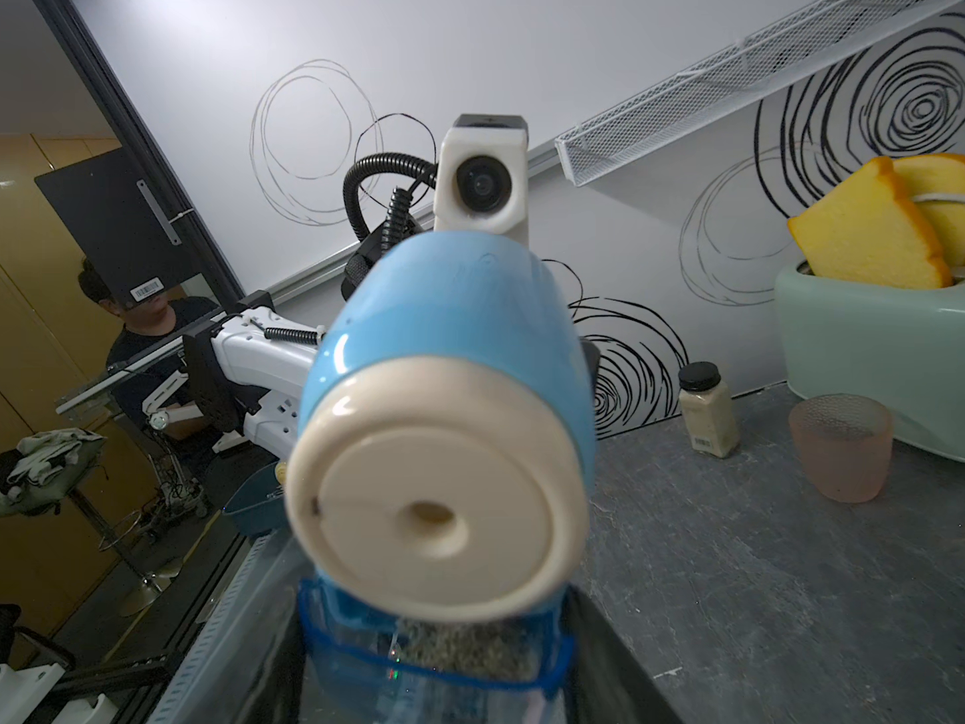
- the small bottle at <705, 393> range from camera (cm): 51.9
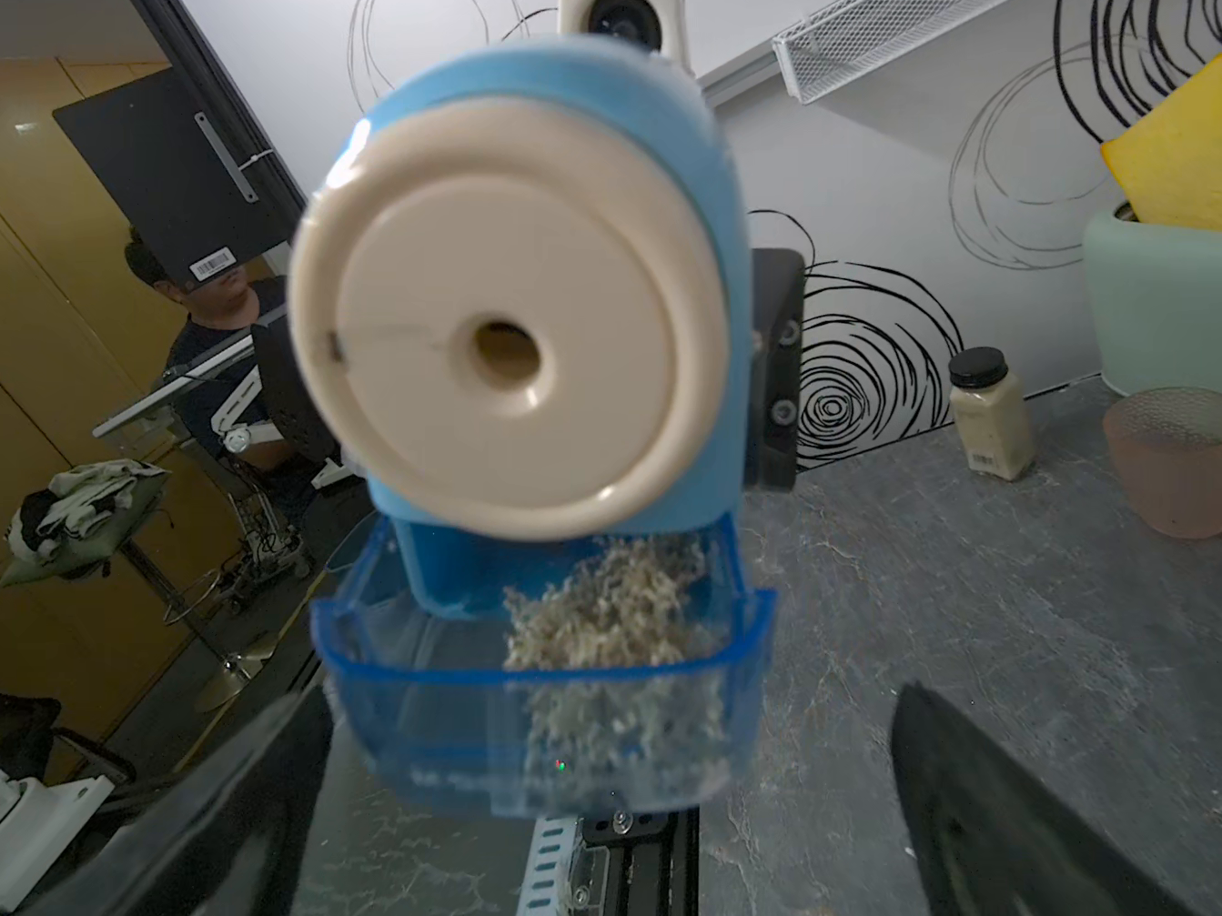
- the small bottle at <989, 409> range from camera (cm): 50.9
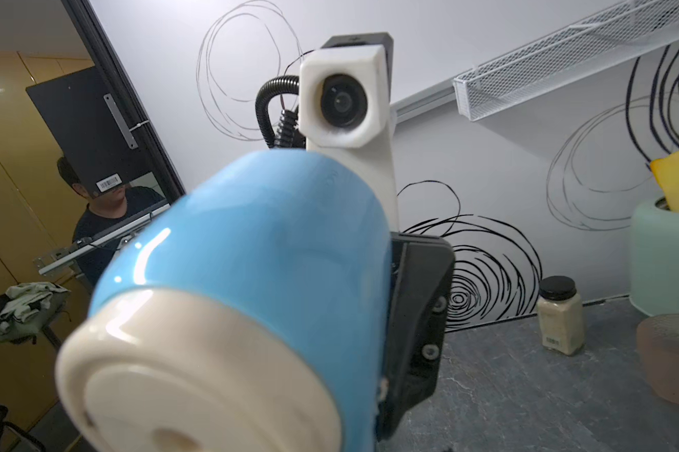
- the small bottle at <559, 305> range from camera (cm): 48.5
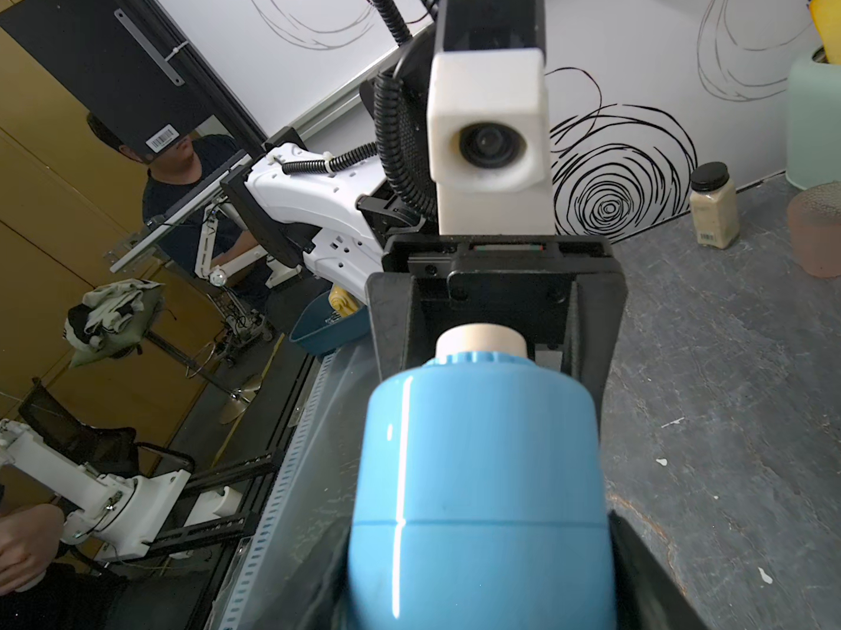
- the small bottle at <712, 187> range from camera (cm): 50.1
